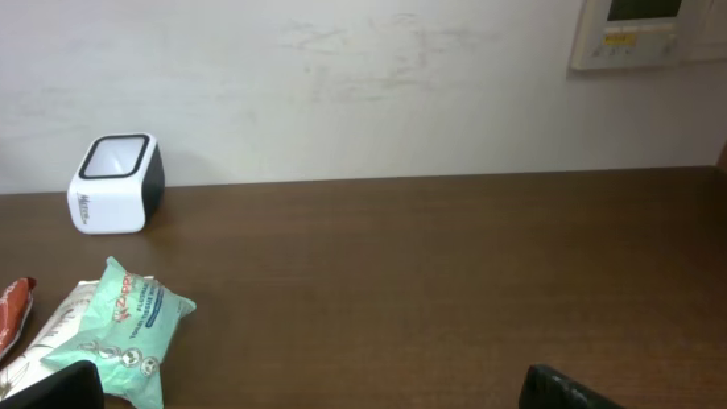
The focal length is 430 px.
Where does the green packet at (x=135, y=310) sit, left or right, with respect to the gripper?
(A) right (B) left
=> B
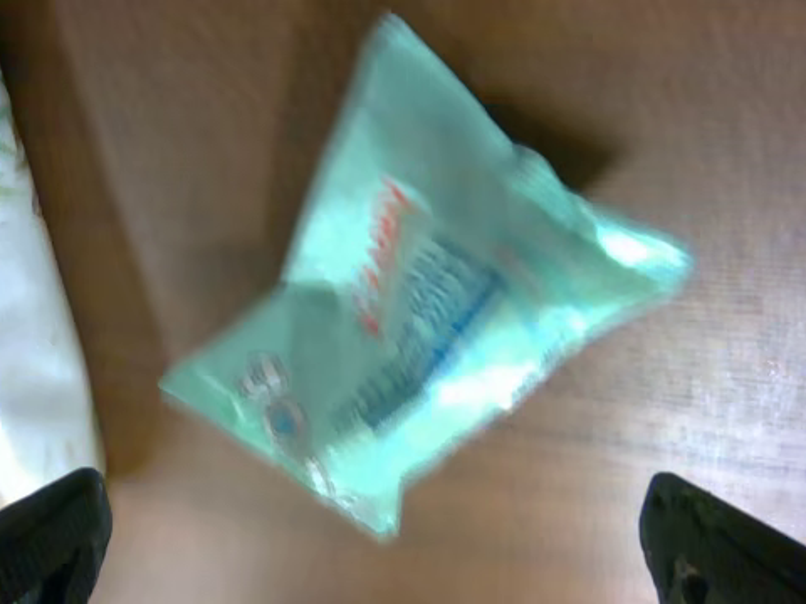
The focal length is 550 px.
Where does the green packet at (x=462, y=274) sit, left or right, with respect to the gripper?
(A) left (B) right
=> B
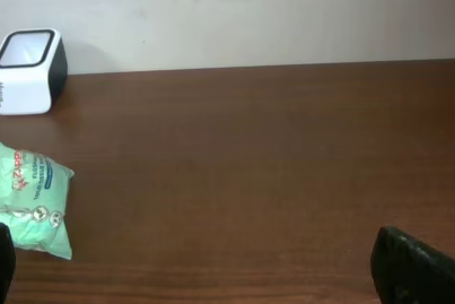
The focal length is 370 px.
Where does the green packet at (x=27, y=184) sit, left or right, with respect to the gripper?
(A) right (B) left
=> B
